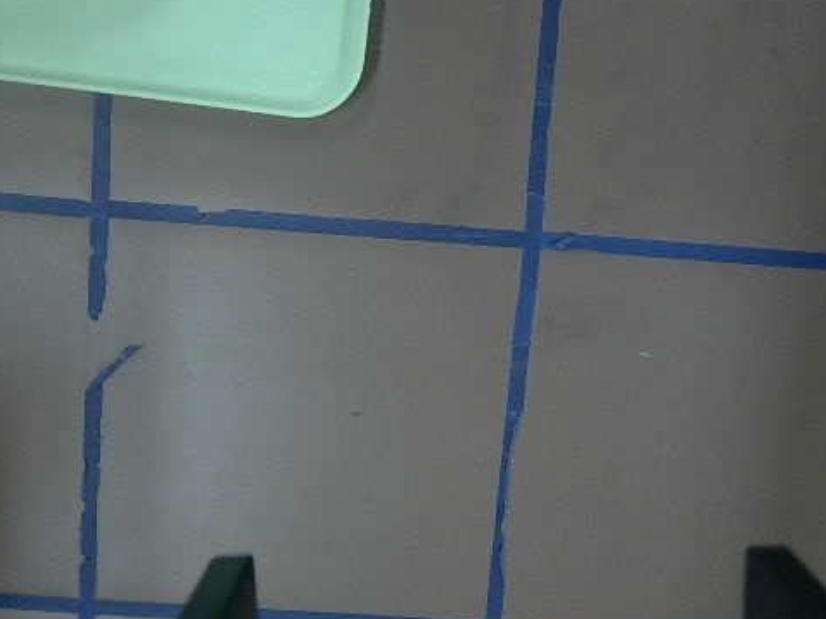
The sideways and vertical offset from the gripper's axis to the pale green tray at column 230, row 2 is 13 centimetres to the left and 18 centimetres up.
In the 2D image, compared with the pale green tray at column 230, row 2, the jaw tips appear lower.
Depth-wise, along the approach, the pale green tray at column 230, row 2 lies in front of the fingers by 29 centimetres.
